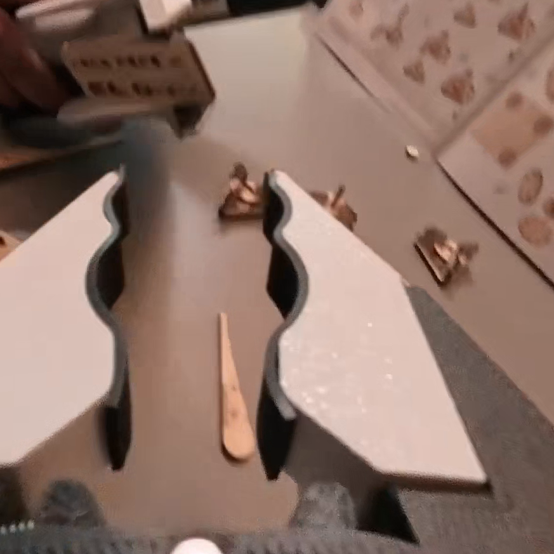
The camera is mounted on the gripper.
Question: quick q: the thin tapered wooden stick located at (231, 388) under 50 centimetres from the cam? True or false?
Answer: True.

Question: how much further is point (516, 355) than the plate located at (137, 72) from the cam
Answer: 12.8 centimetres.

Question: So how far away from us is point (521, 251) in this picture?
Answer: 32.8 centimetres.

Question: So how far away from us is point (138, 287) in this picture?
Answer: 21.9 centimetres.

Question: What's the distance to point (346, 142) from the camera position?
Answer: 34.8 centimetres.

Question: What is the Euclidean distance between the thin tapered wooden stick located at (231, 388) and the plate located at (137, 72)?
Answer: 12.2 centimetres.

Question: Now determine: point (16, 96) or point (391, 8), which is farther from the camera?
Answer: Point (391, 8).

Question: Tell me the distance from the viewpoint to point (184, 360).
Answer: 20.7 centimetres.

